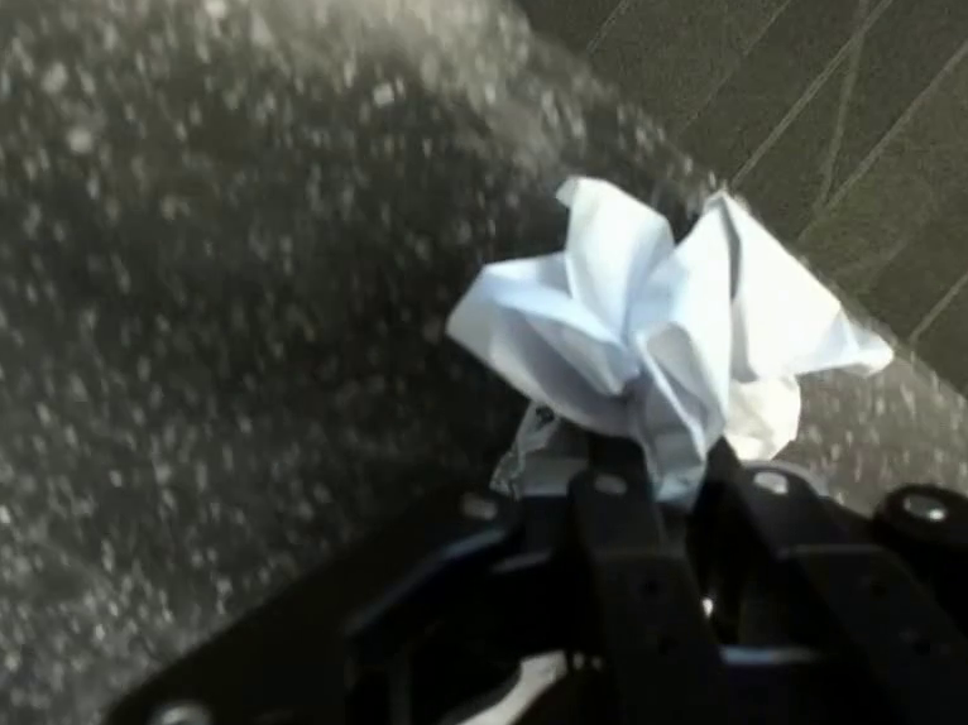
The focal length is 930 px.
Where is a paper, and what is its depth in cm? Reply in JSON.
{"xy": [652, 334], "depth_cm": 14.0}
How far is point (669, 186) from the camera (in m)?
0.171
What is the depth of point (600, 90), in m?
0.166
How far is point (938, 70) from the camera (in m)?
1.066
